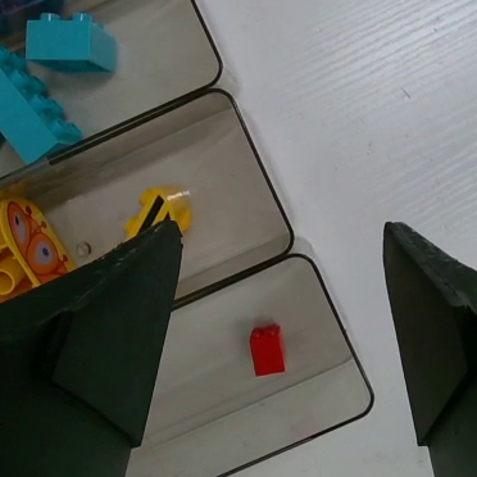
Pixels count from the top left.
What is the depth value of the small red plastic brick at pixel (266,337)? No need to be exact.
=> Estimated at 0.26 m.
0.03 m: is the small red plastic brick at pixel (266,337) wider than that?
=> nope
